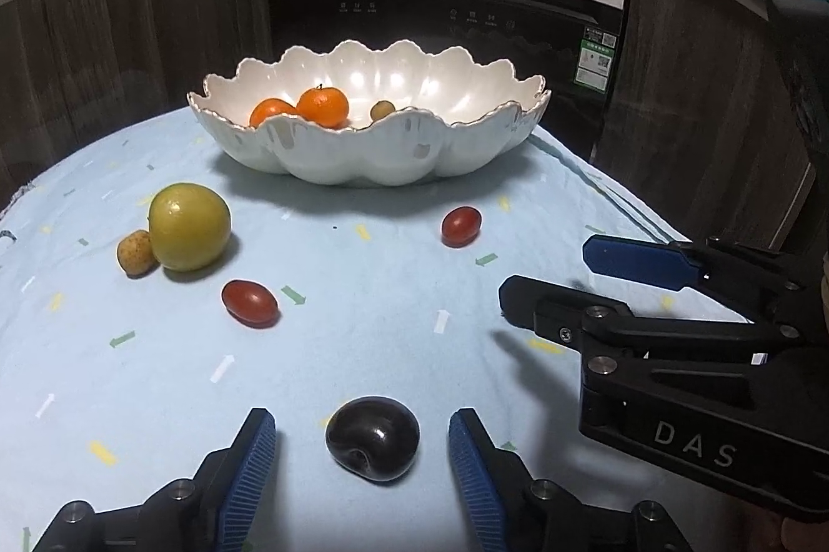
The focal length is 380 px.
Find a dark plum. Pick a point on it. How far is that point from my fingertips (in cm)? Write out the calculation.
Where the fingertips would meet: pixel (357, 419), depth: about 13.1 cm
Dark plum: pixel (372, 448), depth: about 10.8 cm
Ahead = object depth - fingertip depth = 10.8 - 13.1 = -2.3 cm
Right of the fingertips: about 0.5 cm
Down from the fingertips: about 0.3 cm
Total distance = sqrt(ahead^2 + right^2 + down^2) = sqrt((-2.3)^2 + 0.5^2 + 0.3^2) = 2.4 cm
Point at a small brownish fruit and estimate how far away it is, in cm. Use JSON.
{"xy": [134, 253], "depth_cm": 18.5}
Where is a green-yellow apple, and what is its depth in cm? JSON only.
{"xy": [190, 228], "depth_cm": 17.0}
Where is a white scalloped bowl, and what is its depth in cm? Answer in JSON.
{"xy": [367, 155], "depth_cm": 19.1}
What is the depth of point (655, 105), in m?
0.311
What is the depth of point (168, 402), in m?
0.140
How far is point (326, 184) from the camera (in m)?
0.228
